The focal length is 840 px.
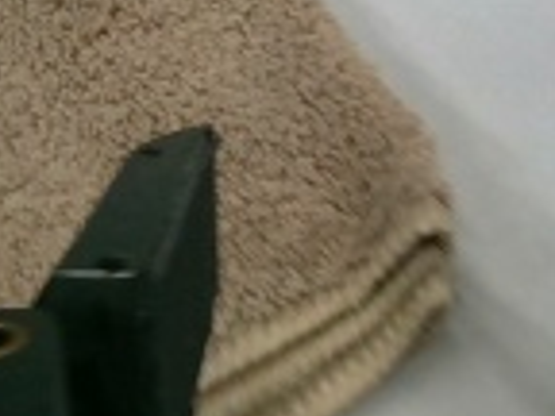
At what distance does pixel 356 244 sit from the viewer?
0.479ft

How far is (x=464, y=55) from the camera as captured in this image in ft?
0.570

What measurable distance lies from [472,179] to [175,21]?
0.073 metres

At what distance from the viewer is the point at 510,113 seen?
0.164m

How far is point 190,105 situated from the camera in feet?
0.561

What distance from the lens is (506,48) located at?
0.172 metres

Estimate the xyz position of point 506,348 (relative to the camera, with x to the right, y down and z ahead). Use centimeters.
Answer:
(3.9, 2.4, 14.3)

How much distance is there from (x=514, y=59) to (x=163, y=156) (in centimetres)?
9.9

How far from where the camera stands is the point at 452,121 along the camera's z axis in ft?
0.547

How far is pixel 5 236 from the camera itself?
6.56 inches

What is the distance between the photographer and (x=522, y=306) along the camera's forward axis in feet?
0.478

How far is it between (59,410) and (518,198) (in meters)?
0.112

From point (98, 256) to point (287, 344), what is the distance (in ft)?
0.233

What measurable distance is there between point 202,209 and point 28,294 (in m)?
0.074

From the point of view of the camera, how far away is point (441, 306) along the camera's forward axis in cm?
14.5

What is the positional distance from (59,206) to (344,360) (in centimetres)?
6.4

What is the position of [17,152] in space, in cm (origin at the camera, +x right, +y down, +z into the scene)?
(-5.3, -1.2, 17.6)

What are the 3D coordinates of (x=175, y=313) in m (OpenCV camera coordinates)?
(-0.009, 0.010, 0.079)
